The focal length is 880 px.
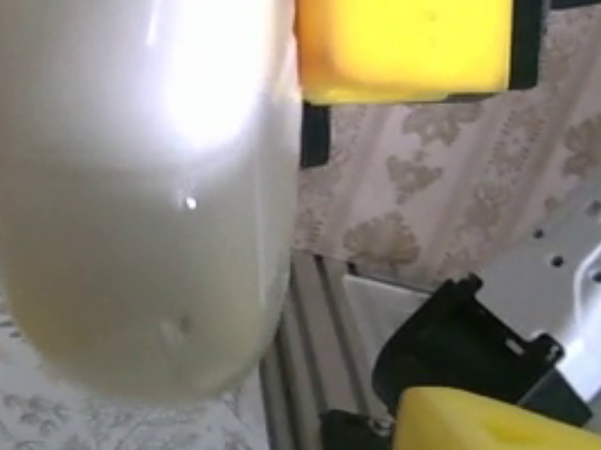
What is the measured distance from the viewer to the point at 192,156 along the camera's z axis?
0.054 meters

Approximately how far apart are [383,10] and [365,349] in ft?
1.948

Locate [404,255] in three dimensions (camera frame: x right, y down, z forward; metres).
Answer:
(0.085, 0.024, 0.786)

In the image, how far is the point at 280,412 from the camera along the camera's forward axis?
1.873 feet

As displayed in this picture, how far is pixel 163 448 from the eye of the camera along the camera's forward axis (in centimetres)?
50.1

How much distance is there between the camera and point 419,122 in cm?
73.1

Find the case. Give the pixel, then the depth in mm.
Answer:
(133, 106), 52 mm

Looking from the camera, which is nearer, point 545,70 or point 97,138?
point 97,138

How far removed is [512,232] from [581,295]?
387mm

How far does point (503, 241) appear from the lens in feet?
2.602

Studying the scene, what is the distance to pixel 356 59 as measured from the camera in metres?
0.084

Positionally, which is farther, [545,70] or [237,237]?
[545,70]

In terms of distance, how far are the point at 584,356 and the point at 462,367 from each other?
50 mm

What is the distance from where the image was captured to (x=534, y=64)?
155 mm

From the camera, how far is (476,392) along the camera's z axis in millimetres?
410

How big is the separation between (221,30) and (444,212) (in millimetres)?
725

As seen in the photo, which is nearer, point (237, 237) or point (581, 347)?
point (237, 237)

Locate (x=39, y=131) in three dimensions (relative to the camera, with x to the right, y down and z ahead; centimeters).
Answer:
(-1.6, -0.6, 5.2)
